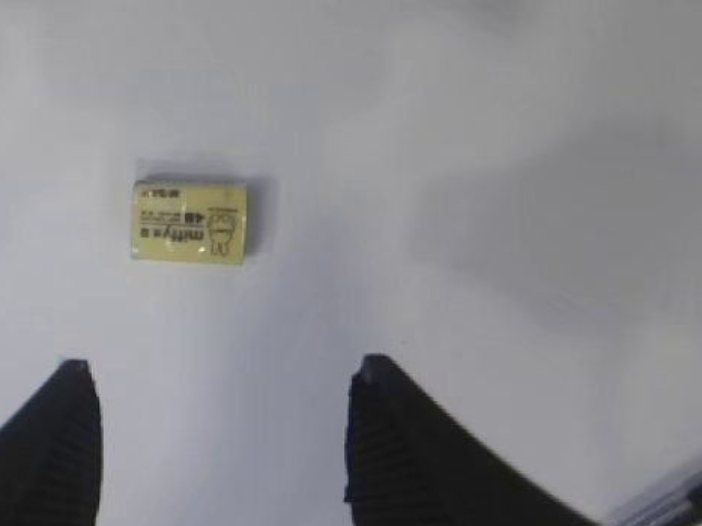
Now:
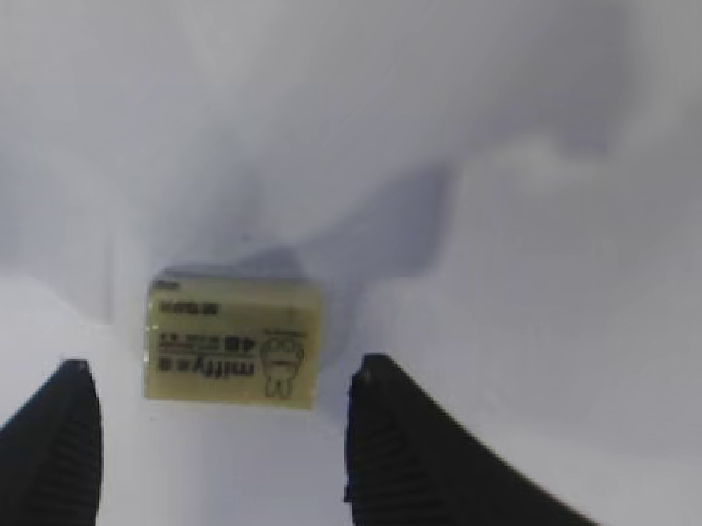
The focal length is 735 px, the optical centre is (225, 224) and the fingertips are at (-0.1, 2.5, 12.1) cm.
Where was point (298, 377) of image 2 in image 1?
[232, 241]
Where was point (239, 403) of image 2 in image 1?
[195, 261]
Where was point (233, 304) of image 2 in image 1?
[189, 191]
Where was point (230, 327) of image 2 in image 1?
[187, 206]
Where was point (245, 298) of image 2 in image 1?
[197, 186]
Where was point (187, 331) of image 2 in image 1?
[158, 209]
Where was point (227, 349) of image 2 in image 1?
[186, 221]
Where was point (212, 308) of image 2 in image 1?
[175, 193]
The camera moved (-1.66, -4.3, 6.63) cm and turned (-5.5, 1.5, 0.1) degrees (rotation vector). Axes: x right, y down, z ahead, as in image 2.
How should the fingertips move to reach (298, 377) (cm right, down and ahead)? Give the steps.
Match in image 1: (232, 241)
Lens distortion: small
With the camera's turn undone = (232, 241) rotated by (5.5, -1.5, -0.1) degrees = (213, 170)
Parallax in y = 170 - 377 = -207 px
Pixels from centre = 170 - 224 = -54 px
Depth = (focal length * move down - pixels from centre * move ahead) / parallax = (735 * (-4.3) - (-54) * 6.63) / (-207) = (-3160.5 - (-358.02)) / (-207) = -2802.48 / (-207) = 13.5 cm
Right of the camera = (x - centre x) * depth / focal length = (298 - 225) * 13.5 / 735 = 1.3 cm
Down from the camera = (y - centre y) * depth / focal length = (377 - 224) * 13.5 / 735 = 2.8 cm
From the fingertips = (right, down, depth) - fingertips = (1.3, 2.8, 13.5) - (-0.1, 2.5, 12.1) = (1.4, 0.3, 1.4) cm
Between the fingers? maybe
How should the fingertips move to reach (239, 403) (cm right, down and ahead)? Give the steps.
Match in image 1: (195, 261)
Lens distortion: small
With the camera's turn undone = (195, 261) rotated by (5.5, -1.5, -0.1) degrees = (176, 190)
Parallax in y = 190 - 403 = -213 px
Pixels from centre = 190 - 224 = -34 px
Depth = (focal length * move down - pixels from centre * move ahead) / parallax = (735 * (-4.3) - (-34) * 6.63) / (-213) = (-3160.5 - (-225.42)) / (-213) = -2935.08 / (-213) = 13.8 cm
Right of the camera = (x - centre x) * depth / focal length = (239 - 225) * 13.8 / 735 = 0.3 cm
Down from the camera = (y - centre y) * depth / focal length = (403 - 224) * 13.8 / 735 = 3.4 cm
From the fingertips = (right, down, depth) - fingertips = (0.3, 3.4, 13.8) - (-0.1, 2.5, 12.1) = (0.4, 0.9, 1.7) cm
Between the fingers? maybe
